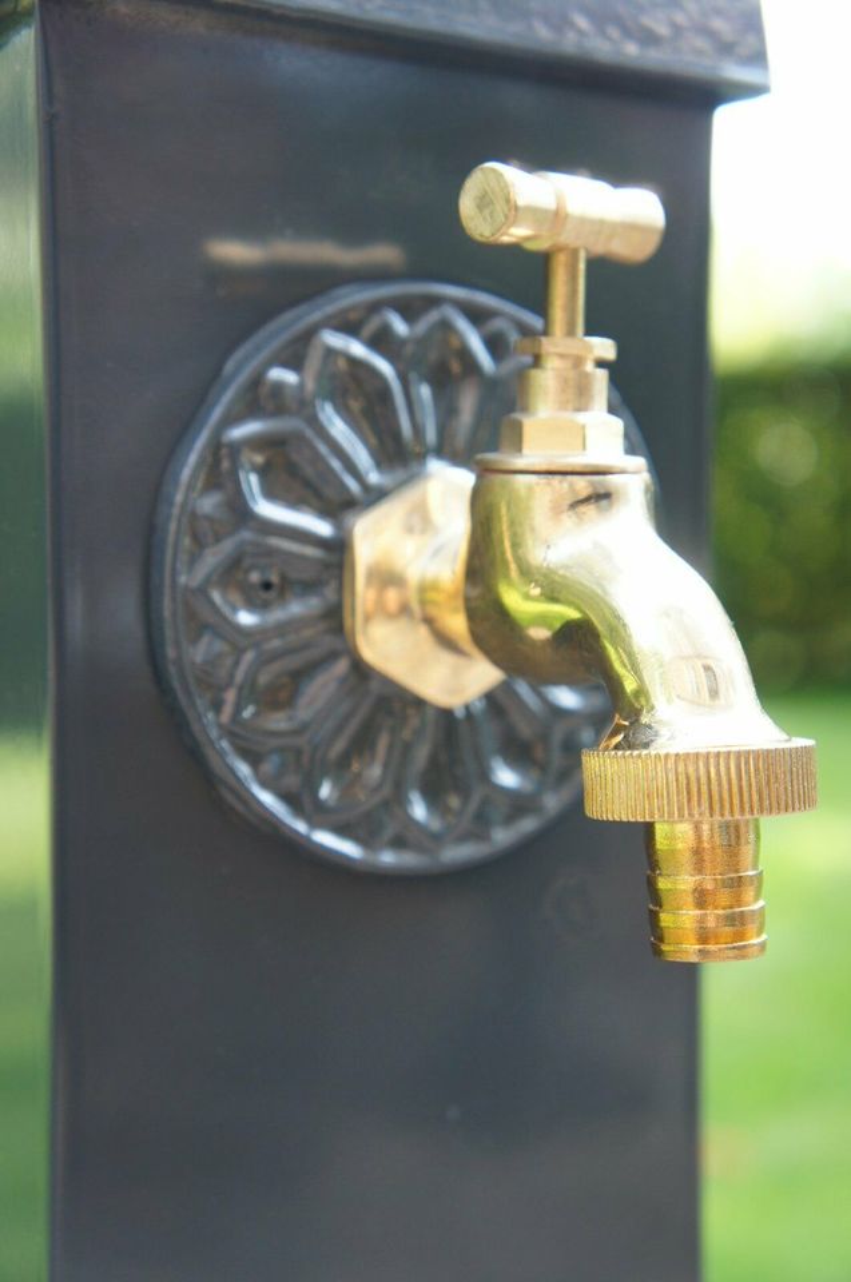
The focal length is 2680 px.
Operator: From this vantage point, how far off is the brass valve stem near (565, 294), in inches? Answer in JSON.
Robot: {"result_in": 16.2}
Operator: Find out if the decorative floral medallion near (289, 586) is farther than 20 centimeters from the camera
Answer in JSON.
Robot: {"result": true}
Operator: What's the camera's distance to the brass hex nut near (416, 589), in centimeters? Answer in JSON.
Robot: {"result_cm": 43.1}
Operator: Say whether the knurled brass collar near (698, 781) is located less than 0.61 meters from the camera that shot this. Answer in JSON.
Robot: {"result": true}
